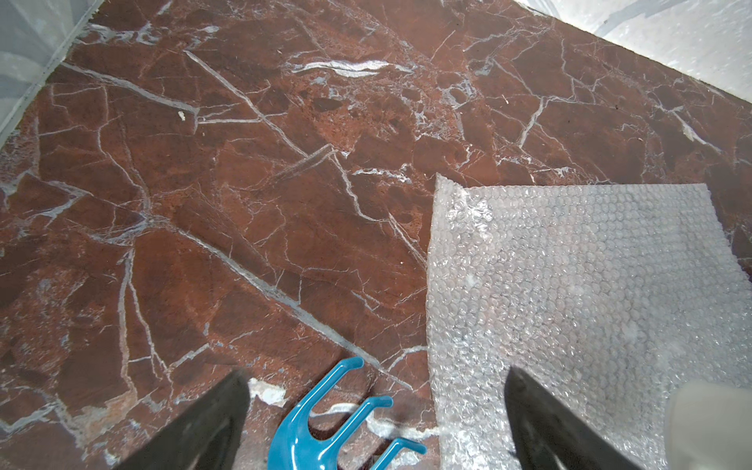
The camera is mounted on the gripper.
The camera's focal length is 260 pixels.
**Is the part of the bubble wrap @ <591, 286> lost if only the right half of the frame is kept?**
No

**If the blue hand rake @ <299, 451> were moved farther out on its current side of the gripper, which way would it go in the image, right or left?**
Left

